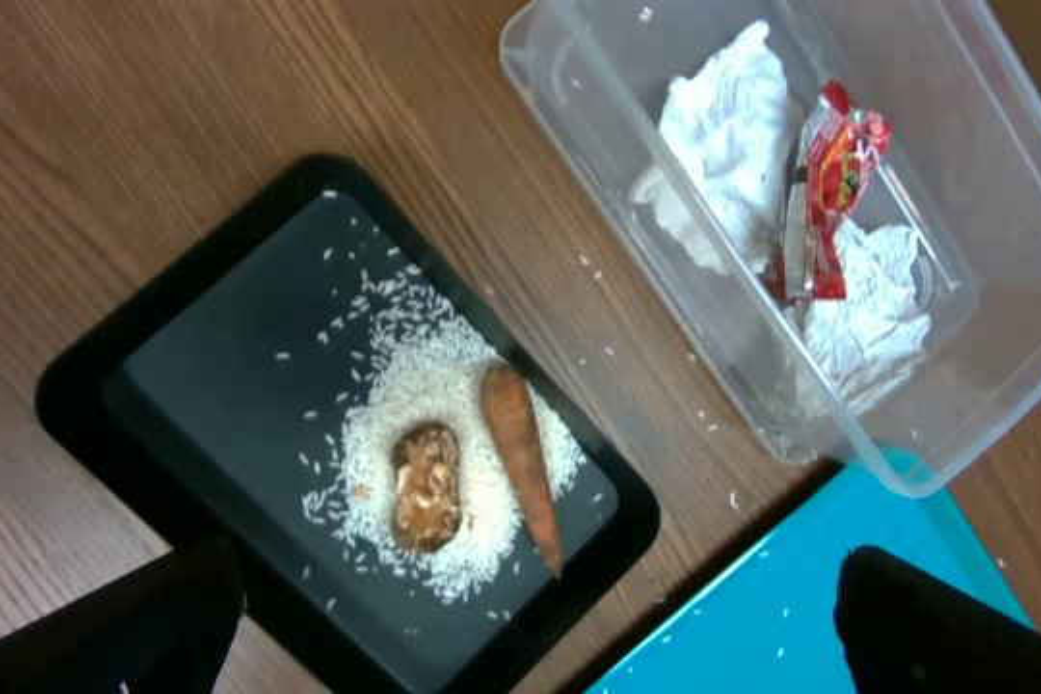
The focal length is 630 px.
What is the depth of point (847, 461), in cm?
33.3
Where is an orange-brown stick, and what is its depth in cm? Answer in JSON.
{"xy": [507, 411], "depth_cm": 32.9}
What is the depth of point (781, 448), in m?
0.40
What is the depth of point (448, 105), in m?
0.35
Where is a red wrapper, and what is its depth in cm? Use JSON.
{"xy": [845, 132], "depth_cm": 36.9}
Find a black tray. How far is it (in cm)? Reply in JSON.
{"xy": [174, 403], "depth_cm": 31.9}
